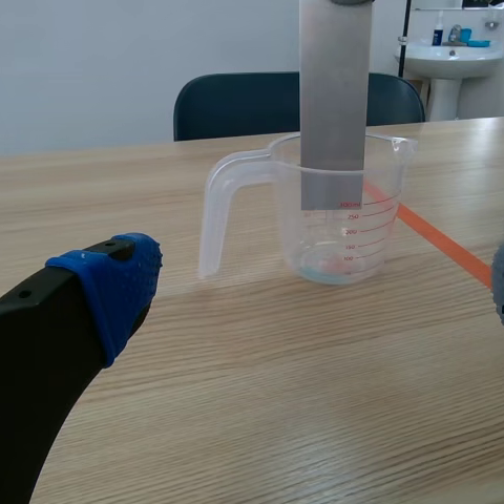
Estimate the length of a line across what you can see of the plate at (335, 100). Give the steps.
Real size ≈ 4.2 cm
Edge pixels: (299, 105), (366, 105)
Size in pixels = 366 - 299 = 67 px
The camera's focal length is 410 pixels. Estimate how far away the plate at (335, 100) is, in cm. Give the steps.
Distance from the camera = focal length · real size / size in pixels = 410 · 4.2 / 67 = 25.7 cm
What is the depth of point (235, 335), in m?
0.234
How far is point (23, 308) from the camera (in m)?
0.067
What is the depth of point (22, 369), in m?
0.067
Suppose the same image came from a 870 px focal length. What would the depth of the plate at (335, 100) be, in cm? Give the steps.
Distance from the camera = focal length · real size / size in pixels = 870 · 4.2 / 67 = 54.5 cm
